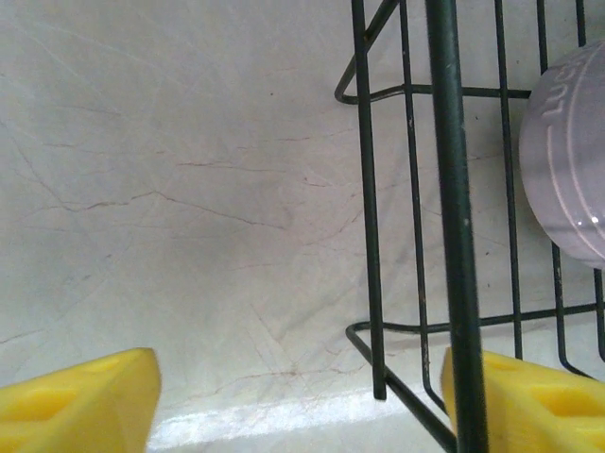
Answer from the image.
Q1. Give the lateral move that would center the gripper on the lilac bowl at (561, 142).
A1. 10.9 centimeters to the right.

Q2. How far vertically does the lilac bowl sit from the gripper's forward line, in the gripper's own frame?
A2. 3.8 centimeters up.

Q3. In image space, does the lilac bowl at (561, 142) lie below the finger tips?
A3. No.

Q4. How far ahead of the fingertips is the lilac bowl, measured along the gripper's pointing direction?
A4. ~8.4 centimeters.

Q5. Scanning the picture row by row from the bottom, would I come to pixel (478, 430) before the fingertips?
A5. Yes.

